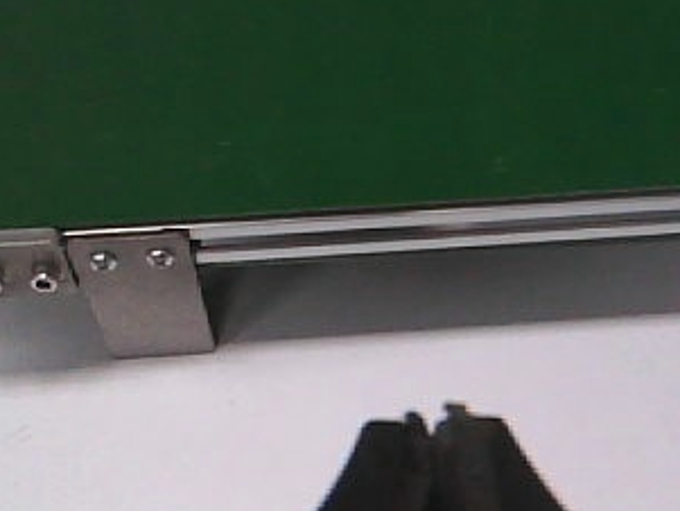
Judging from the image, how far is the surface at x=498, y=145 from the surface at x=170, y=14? 11.4 centimeters
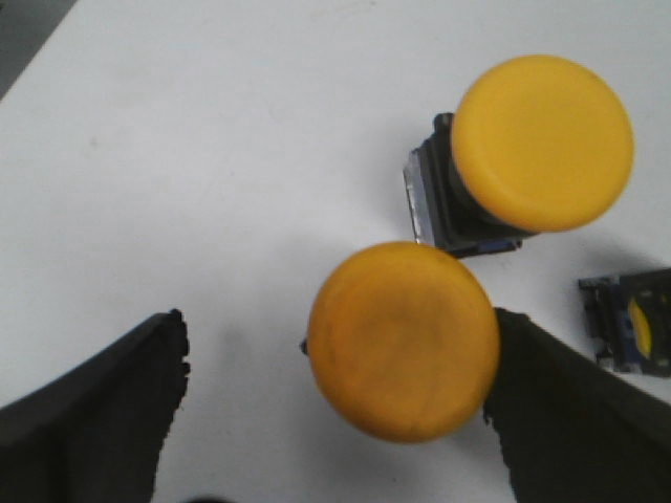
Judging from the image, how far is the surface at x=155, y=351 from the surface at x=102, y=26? 14.0 centimeters
